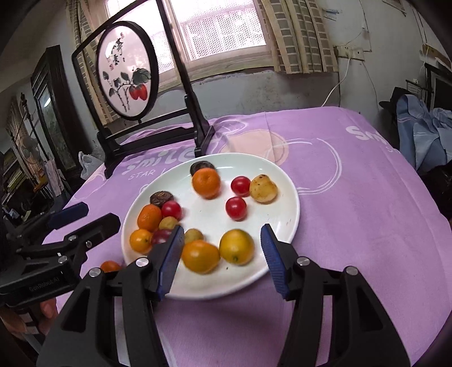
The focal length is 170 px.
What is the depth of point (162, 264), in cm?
7.8
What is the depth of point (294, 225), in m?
0.169
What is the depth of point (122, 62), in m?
0.299
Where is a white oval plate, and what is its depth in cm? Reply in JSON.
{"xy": [208, 216], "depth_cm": 24.9}
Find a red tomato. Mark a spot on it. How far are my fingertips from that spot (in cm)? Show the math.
Where the fingertips would meet: at (225, 232), depth ≈ 12.9 cm
Red tomato: at (236, 205), depth ≈ 22.0 cm
Forward = object depth - fingertip depth = 22.0 - 12.9 = 9.1 cm
Right of the fingertips ≈ 1.4 cm
Down from the fingertips ≈ -1.0 cm
Straight-line distance = √(forward² + right² + down²) = √(9.1² + 1.4² + (-1.0)²) = 9.3 cm
